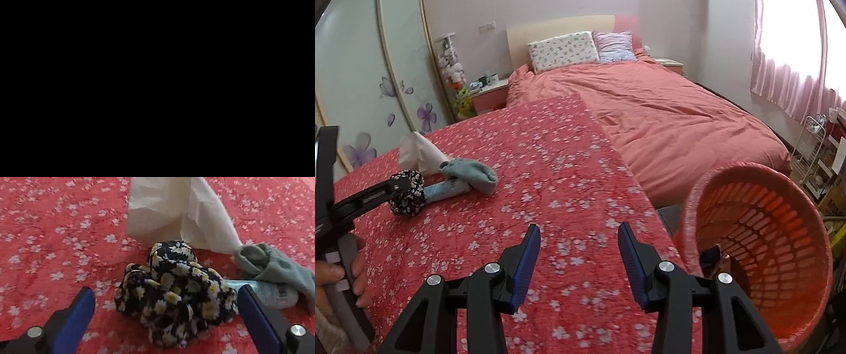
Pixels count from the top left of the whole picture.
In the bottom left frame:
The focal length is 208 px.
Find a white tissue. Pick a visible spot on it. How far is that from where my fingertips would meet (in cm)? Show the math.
Where the fingertips would meet: at (167, 291), depth ~ 13.1 cm
White tissue: at (171, 198), depth ~ 15.4 cm
Forward = object depth - fingertip depth = 15.4 - 13.1 = 2.3 cm
Right of the fingertips ~ 0.3 cm
Down from the fingertips ~ -6.4 cm
Distance = sqrt(forward**2 + right**2 + down**2) = sqrt(2.3**2 + 0.3**2 + (-6.4)**2) = 6.8 cm
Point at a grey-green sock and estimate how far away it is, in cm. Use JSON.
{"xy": [280, 269], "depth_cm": 14.7}
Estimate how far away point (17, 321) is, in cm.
11.8
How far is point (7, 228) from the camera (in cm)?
17.7
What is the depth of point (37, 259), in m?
0.160
